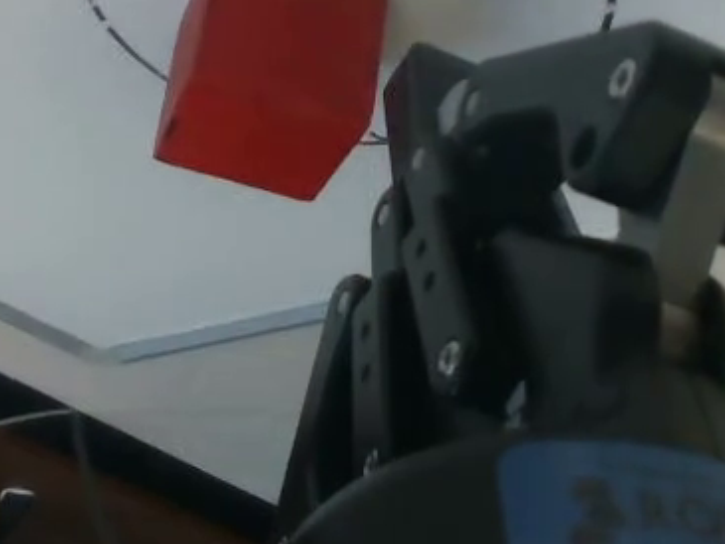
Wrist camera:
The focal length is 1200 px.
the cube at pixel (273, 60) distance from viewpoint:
31.4 centimeters
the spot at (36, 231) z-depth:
51.3 centimeters
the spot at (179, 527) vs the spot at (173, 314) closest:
the spot at (173, 314)
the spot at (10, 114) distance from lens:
42.8 centimeters
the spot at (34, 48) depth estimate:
38.9 centimeters
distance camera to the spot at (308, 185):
34.6 centimeters
